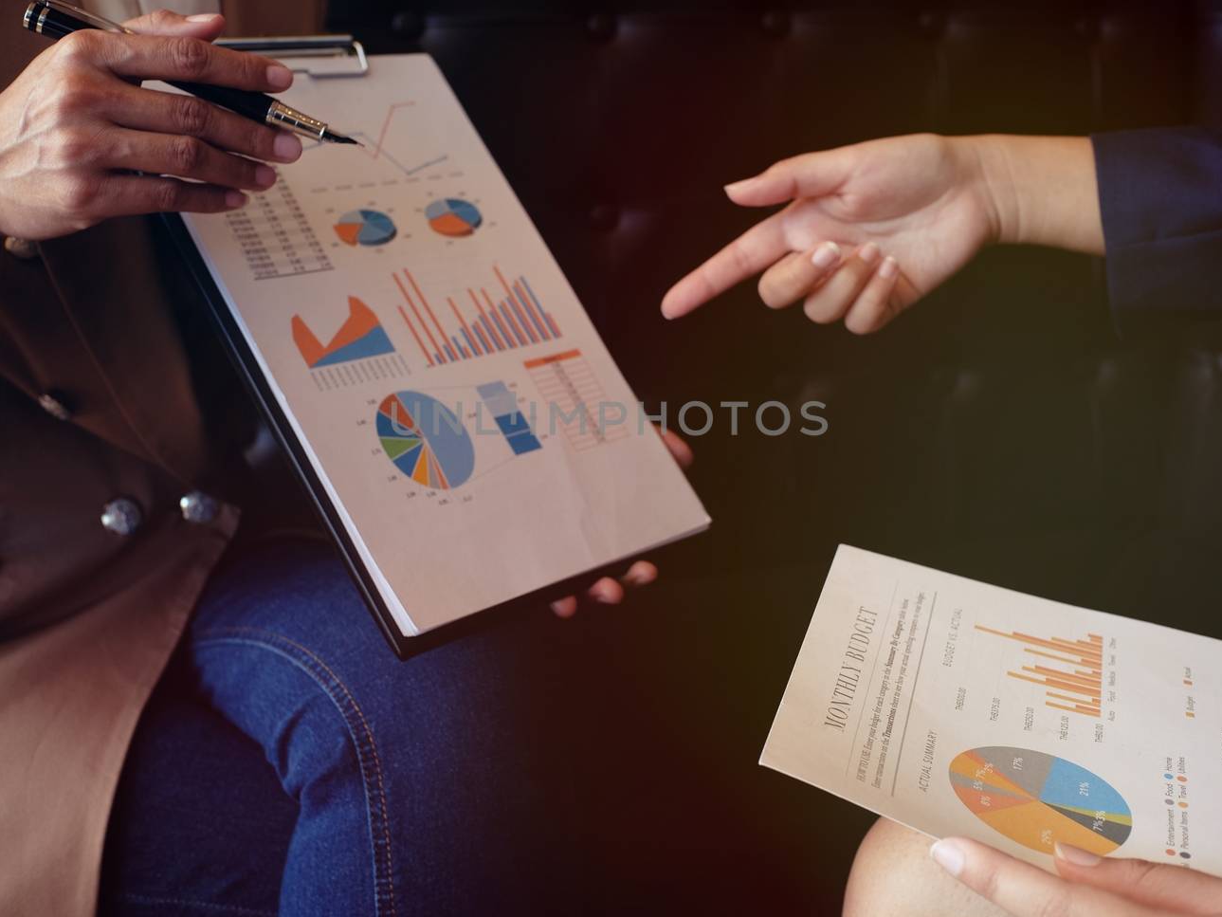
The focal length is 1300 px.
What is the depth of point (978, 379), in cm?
89.1
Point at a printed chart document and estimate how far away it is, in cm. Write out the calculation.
Position in the image: (436, 356)
Endpoints: (286, 60), (559, 578)
Size in pixels = √((559 - 286)² + (578 - 60)²) = 586 px
Real size ≈ 27.9 cm
Depth = focal length · real size / size in pixels = 1300 · 27.9 / 586 = 61.9 cm
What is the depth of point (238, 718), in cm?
67.2
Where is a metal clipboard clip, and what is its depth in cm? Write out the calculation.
Position in the image: (304, 47)
Endpoints: (216, 40), (368, 57)
Size in pixels = √((368 - 216)² + (57 - 40)²) = 153 px
Real size ≈ 7.6 cm
Depth = focal length · real size / size in pixels = 1300 · 7.6 / 153 = 64.6 cm
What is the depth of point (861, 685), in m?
0.504
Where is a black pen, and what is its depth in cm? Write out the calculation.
Position in the image: (223, 97)
Endpoints: (28, 6), (355, 142)
Size in pixels = √((355 - 28)² + (142 - 6)²) = 354 px
Real size ≈ 14.8 cm
Depth = focal length · real size / size in pixels = 1300 · 14.8 / 354 = 54.4 cm
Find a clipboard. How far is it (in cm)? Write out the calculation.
Position in the image: (297, 436)
Endpoints: (224, 40), (446, 641)
Size in pixels = √((446 - 224)² + (641 - 40)²) = 641 px
Real size ≈ 28.4 cm
Depth = focal length · real size / size in pixels = 1300 · 28.4 / 641 = 57.6 cm
